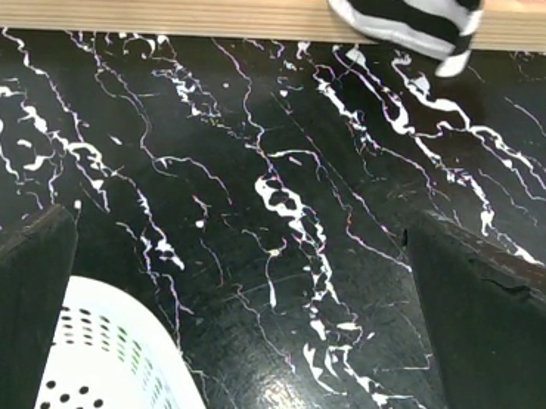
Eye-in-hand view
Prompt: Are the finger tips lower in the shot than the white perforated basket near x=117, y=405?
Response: no

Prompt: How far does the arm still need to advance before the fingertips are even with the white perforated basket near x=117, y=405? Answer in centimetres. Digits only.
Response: 2.2

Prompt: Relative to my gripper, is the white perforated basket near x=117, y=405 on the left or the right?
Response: left

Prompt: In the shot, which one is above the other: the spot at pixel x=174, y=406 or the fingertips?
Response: the fingertips

